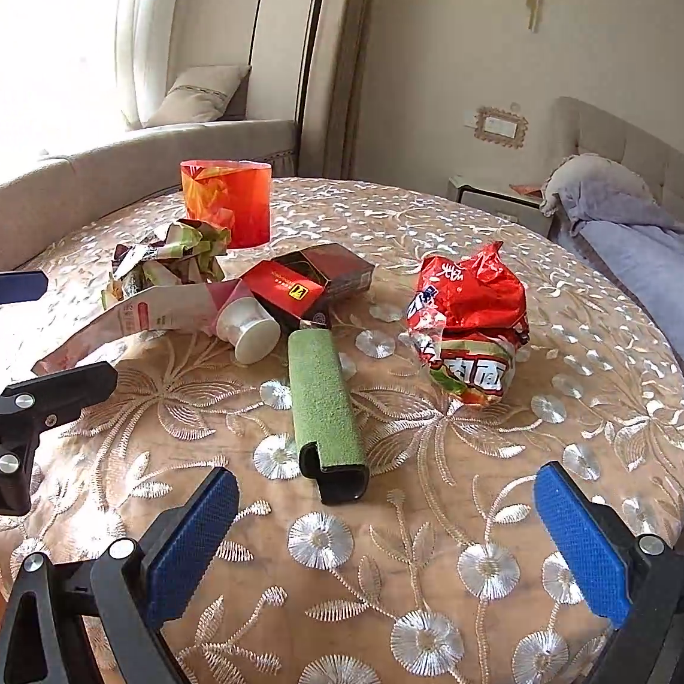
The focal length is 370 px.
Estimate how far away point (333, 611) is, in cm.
10.0
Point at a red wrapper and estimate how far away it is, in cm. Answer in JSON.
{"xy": [468, 326], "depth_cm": 18.9}
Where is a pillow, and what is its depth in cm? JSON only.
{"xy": [202, 93], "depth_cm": 103.9}
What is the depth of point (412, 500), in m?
0.143
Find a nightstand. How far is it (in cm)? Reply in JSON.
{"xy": [488, 196], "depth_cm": 143.9}
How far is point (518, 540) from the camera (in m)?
0.130
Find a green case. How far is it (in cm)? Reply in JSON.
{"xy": [332, 458], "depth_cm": 12.6}
